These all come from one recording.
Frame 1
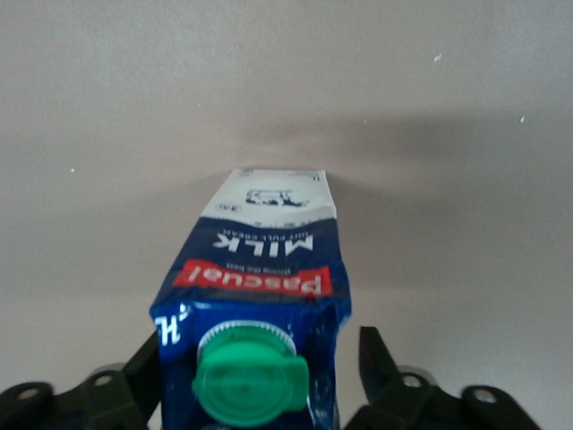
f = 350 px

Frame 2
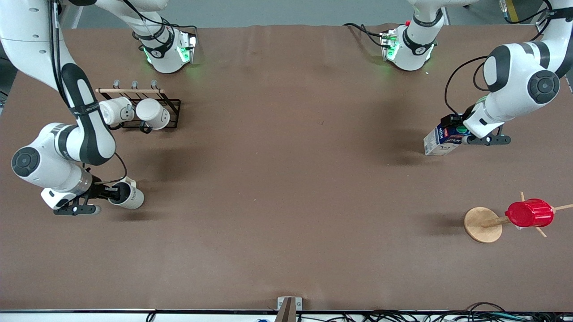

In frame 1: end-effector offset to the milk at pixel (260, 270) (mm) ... 0 to the left; 45 up; 27 back
